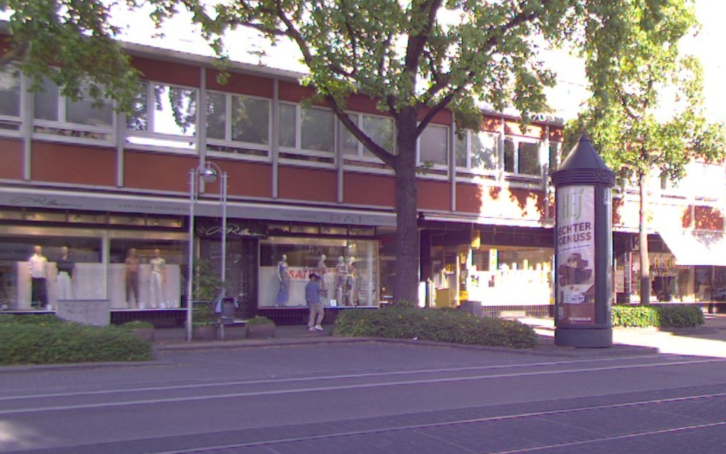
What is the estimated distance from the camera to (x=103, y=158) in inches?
901

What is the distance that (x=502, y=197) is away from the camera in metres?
29.0

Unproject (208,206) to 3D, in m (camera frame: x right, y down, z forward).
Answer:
(-4.61, -0.57, 24.30)

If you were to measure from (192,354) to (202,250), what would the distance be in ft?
33.8

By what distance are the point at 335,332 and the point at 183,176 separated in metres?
7.29

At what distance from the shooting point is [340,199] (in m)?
26.0

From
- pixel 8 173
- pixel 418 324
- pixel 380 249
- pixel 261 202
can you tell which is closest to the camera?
pixel 418 324

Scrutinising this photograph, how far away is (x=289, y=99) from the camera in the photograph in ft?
83.8

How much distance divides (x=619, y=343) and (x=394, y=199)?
11.0m

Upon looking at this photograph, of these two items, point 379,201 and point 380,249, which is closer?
point 379,201

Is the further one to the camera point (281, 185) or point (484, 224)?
point (484, 224)

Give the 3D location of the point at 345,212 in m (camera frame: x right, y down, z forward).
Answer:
(-0.51, -0.48, 26.31)

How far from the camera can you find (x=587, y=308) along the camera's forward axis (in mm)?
18301

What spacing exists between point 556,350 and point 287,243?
694 inches

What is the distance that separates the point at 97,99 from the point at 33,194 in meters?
4.04

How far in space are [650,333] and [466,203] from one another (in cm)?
887

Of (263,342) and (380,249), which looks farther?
(380,249)

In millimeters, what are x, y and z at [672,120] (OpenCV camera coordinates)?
(11379, -3817, 26468)

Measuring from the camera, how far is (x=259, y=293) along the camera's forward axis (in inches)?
1096

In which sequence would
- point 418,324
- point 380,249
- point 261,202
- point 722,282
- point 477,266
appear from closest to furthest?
point 418,324, point 261,202, point 477,266, point 380,249, point 722,282

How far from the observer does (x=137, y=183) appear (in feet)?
76.2

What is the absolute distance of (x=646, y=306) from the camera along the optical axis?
2474 centimetres

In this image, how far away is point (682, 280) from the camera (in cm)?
3630
